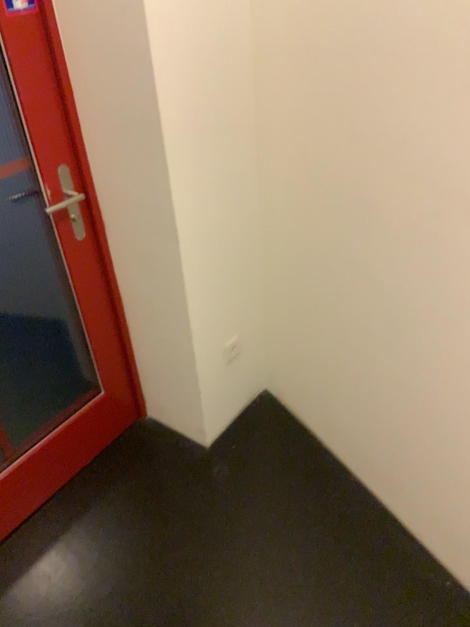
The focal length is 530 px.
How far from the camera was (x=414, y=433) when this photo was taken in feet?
4.82

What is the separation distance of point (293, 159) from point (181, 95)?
372 millimetres

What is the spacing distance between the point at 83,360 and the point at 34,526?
0.57 meters

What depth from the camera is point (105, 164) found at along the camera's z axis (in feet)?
4.88

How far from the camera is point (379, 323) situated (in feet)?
4.68

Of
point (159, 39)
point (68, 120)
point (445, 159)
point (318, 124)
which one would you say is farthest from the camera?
point (68, 120)

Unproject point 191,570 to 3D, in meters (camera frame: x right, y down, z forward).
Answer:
(-0.13, 0.80, 1.60)

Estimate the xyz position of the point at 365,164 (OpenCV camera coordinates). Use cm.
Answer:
(31, -34, 126)

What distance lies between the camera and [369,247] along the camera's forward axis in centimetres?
135

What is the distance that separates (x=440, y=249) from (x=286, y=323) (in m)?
0.83

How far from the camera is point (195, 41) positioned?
1.28 metres

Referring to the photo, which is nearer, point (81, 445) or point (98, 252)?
point (98, 252)

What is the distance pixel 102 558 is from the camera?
5.42ft

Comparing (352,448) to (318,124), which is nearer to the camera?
(318,124)

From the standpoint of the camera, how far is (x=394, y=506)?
1.68 meters

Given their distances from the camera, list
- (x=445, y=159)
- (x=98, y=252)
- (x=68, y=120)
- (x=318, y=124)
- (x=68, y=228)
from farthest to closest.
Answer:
(x=98, y=252), (x=68, y=228), (x=68, y=120), (x=318, y=124), (x=445, y=159)

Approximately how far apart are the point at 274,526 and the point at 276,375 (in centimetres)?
60

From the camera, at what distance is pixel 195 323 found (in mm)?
1688

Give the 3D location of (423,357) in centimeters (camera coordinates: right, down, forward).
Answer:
(48, 13, 132)

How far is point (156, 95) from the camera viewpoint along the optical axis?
49.1 inches

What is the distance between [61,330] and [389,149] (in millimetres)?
1953

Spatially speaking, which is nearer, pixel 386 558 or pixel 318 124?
pixel 318 124

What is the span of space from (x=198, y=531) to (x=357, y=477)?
57 centimetres
